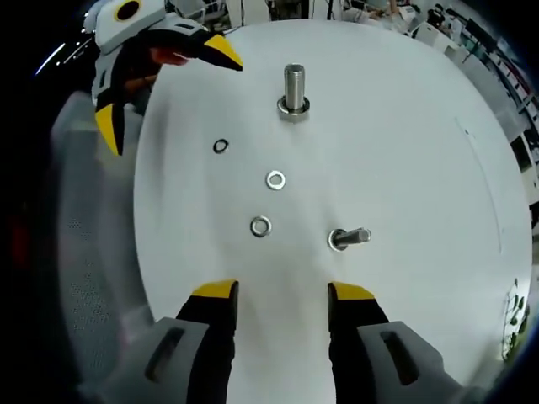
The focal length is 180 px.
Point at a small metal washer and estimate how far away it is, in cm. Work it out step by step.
Pixel: (261, 219)
Edges: (250, 226), (271, 226)
Size in the image = 271 - 250 = 21 px
Physical size ≈ 1.9 cm
Distance from the camera = focal length · physical size / size in the image = 180 · 1.9 / 21 = 16.3 cm
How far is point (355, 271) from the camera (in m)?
0.14
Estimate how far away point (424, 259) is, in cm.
13.8
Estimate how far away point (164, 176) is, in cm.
18.4
